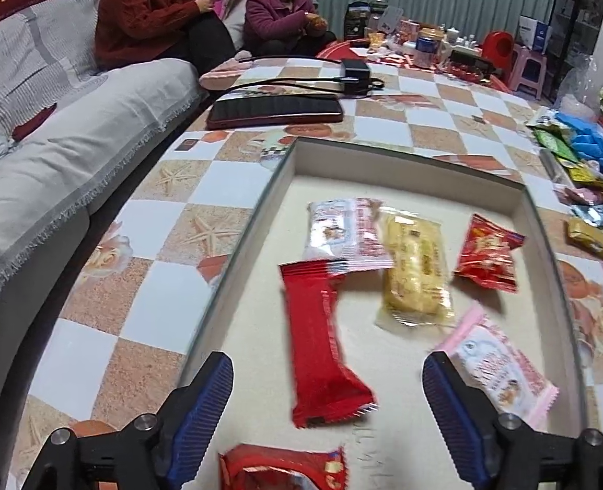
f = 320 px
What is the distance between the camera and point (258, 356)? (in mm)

166 mm

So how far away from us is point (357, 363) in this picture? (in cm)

16.0 cm

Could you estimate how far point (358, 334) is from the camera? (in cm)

17.2 cm

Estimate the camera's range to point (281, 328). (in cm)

17.7 cm

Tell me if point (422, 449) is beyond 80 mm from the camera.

Yes

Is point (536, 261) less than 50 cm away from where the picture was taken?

Yes

